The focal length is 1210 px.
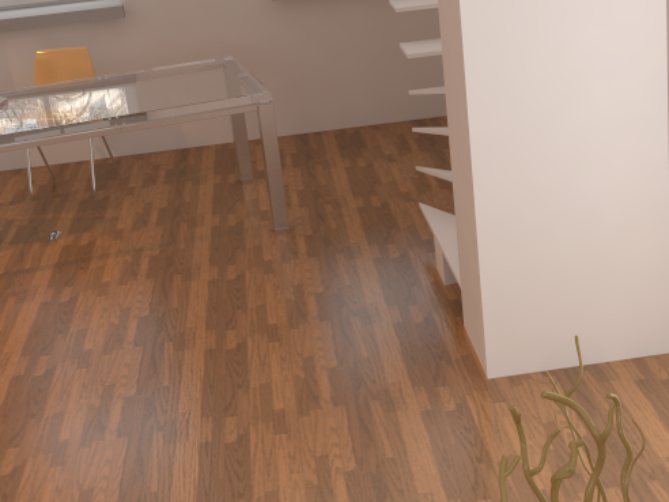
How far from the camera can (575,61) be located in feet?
13.6

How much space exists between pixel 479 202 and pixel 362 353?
3.04 feet

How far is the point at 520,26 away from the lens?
4.10m

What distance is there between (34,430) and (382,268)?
1869 mm

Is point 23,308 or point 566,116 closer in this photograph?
point 566,116

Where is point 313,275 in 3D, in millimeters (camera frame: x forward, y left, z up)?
(5756, 99, -116)

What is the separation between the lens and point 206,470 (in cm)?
417

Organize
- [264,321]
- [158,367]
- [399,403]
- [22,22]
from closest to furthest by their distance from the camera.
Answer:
[399,403], [158,367], [264,321], [22,22]

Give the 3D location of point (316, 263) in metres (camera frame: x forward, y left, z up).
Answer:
(5.91, 0.09, -0.06)

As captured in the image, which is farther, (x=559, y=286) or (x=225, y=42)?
(x=225, y=42)

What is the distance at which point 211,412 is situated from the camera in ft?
15.0

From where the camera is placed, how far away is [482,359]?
4.63 m

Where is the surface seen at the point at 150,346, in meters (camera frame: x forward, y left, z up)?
(5.20, 0.79, -0.41)

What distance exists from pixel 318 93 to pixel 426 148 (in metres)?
1.00

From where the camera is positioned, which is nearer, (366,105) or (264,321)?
(264,321)

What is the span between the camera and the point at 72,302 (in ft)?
18.9

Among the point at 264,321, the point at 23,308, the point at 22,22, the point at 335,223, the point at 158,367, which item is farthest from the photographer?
the point at 22,22

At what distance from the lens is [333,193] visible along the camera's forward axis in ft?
22.7

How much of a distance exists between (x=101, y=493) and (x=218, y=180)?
3534 millimetres

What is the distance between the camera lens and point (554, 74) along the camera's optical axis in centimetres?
417

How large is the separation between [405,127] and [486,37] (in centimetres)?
400

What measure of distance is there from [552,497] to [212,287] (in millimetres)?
3877

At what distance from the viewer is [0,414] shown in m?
4.76
